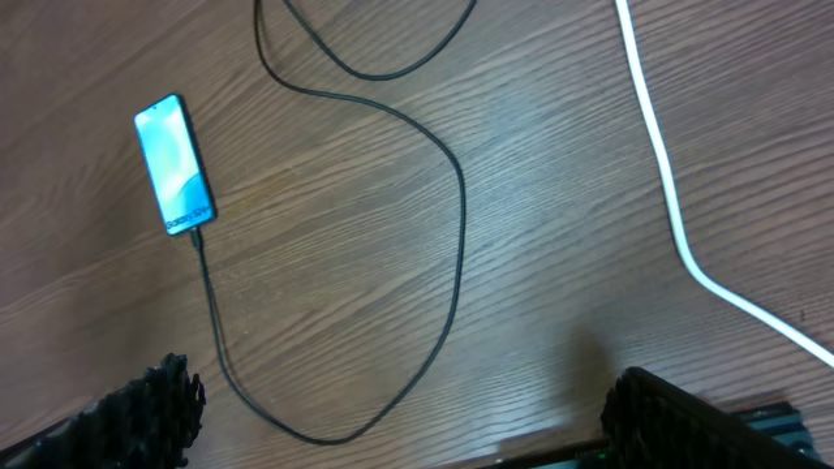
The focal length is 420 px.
Measure longest side of the phone.
about 0.157 metres
Let me know the depth of the phone.
about 0.501 metres
